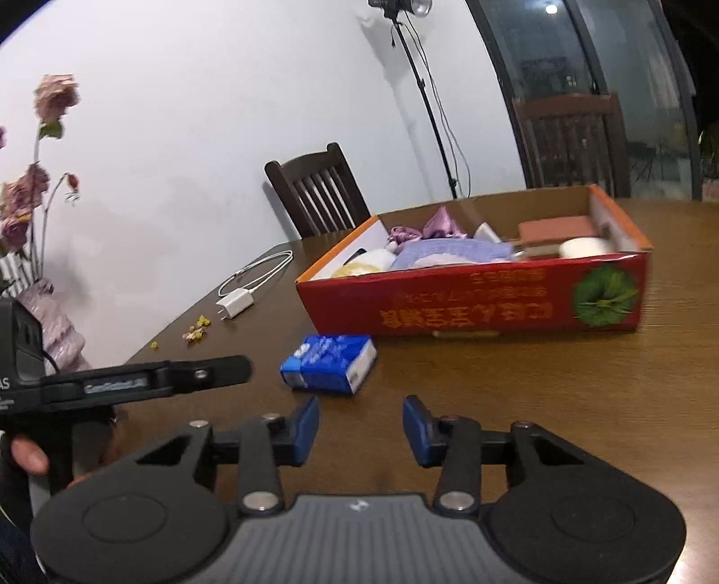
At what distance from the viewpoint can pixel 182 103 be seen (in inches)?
24.99

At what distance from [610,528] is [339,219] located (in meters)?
1.139

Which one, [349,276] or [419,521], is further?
[349,276]

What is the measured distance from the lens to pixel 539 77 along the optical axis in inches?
50.12

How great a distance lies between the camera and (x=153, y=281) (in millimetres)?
638

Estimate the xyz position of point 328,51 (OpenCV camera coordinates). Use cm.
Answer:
(-14.6, -121.4, 111.5)

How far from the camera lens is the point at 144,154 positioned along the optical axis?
0.580 metres

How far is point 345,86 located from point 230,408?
57.88 inches

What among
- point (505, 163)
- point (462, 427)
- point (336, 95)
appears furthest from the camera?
point (505, 163)

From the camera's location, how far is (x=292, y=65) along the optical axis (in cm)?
94.7

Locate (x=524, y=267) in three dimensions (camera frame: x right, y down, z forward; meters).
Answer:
(0.121, -0.043, 0.224)

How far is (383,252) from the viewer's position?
1.265ft

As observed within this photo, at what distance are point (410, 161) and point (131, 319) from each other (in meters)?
1.674

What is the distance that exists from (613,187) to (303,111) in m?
1.221

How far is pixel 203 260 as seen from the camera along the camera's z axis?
2.460 ft

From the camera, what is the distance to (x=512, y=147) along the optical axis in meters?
1.538

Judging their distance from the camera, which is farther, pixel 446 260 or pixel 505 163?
pixel 505 163
